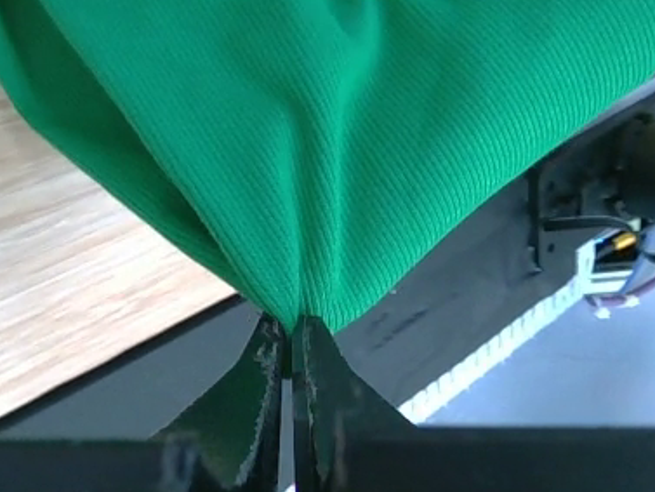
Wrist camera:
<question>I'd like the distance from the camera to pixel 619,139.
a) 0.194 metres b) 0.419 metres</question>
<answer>b)</answer>
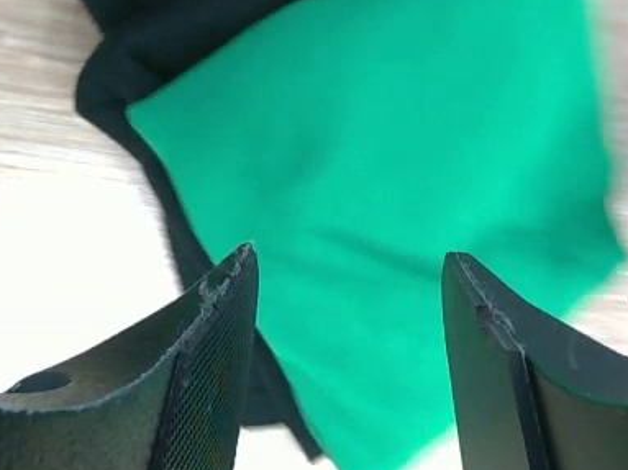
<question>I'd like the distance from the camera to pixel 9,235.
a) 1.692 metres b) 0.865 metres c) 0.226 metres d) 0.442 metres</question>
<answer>c)</answer>
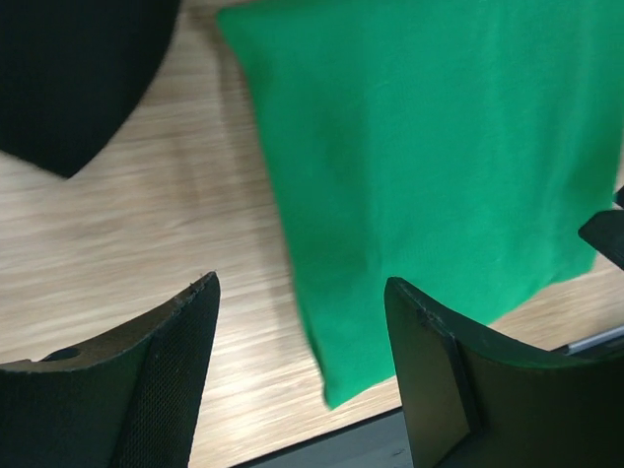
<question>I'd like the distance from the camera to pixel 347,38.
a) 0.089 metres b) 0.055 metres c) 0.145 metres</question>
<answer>c)</answer>
